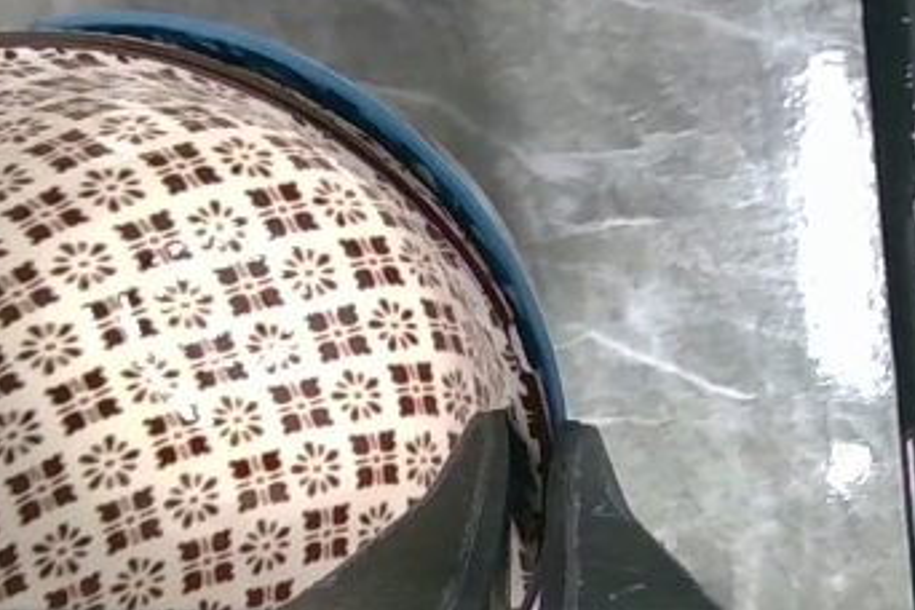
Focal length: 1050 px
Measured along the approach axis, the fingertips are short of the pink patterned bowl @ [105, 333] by 3 centimetres.
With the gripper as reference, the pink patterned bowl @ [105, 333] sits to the left.
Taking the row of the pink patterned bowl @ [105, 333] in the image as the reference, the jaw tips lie below it.
